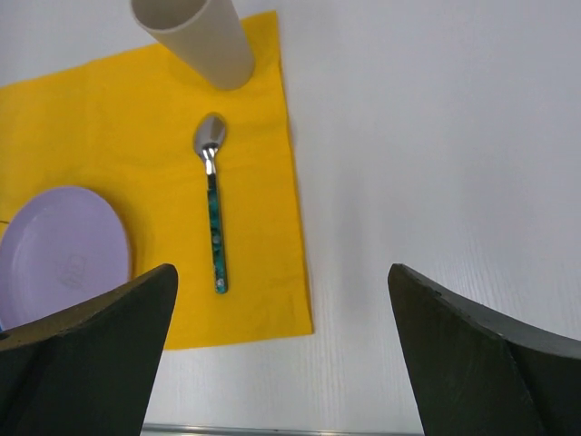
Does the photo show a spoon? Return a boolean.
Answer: True
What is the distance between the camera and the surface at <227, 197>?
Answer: Around 39.3cm
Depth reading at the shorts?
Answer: Not in this picture
